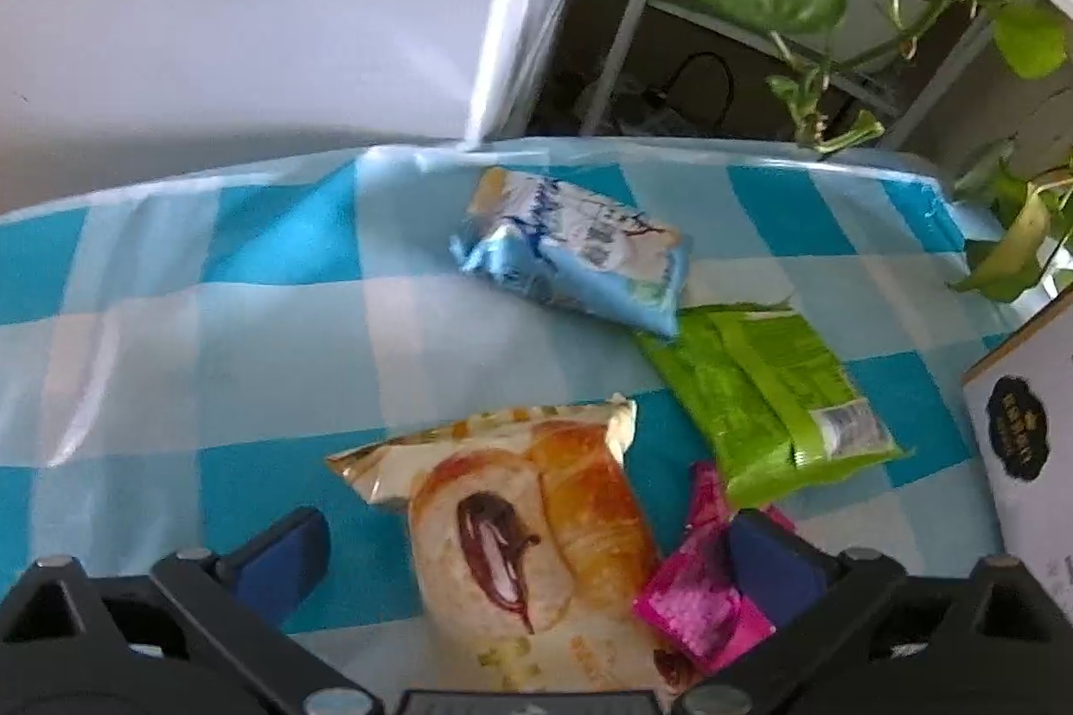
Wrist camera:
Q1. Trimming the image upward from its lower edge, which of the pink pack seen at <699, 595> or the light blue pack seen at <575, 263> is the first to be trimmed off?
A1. The pink pack.

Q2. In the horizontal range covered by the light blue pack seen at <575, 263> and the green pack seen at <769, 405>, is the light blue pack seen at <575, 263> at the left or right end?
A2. Left.

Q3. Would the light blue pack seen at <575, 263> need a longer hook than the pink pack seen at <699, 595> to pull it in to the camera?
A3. Yes.

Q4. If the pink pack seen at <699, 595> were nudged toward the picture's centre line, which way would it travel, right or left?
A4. Left.

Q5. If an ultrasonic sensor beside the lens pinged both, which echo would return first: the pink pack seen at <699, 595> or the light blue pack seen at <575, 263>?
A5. The pink pack.

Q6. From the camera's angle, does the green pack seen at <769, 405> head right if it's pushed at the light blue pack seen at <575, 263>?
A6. No.

